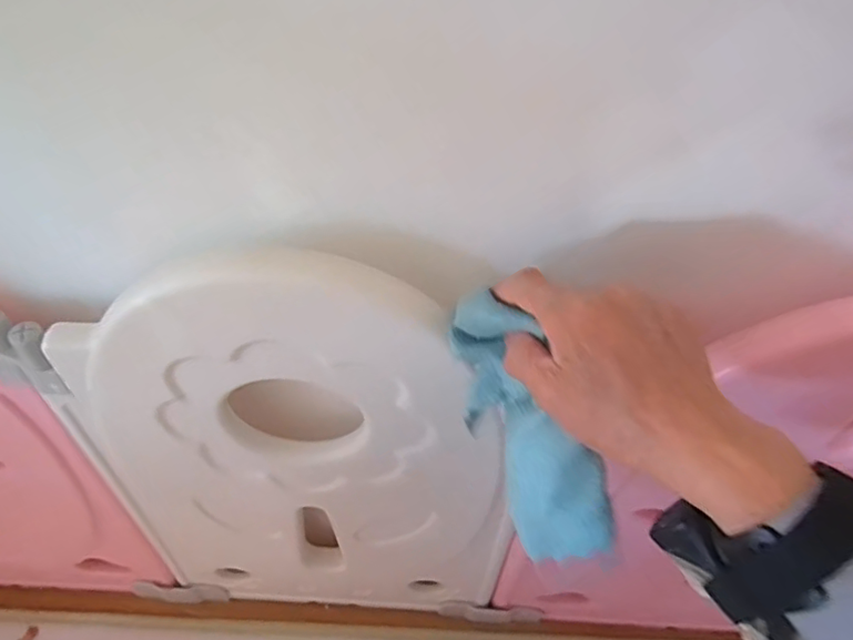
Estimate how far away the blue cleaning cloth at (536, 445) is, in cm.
36.5
